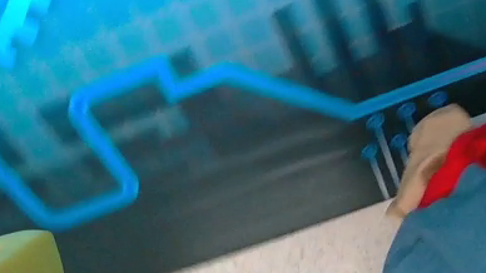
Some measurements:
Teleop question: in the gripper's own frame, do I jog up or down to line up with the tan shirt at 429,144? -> down
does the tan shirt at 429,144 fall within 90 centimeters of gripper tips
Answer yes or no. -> yes
